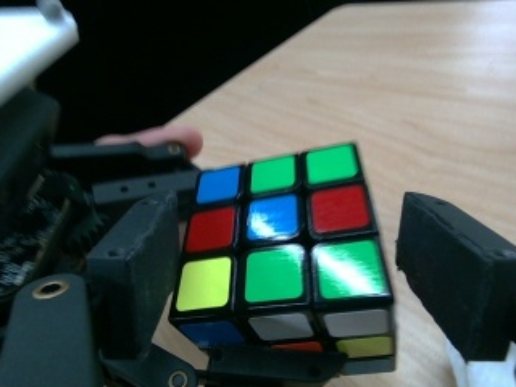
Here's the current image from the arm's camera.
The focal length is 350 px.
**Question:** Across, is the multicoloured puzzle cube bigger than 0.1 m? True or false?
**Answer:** False

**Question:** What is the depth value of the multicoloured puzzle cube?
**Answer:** 0.074 m from the camera.

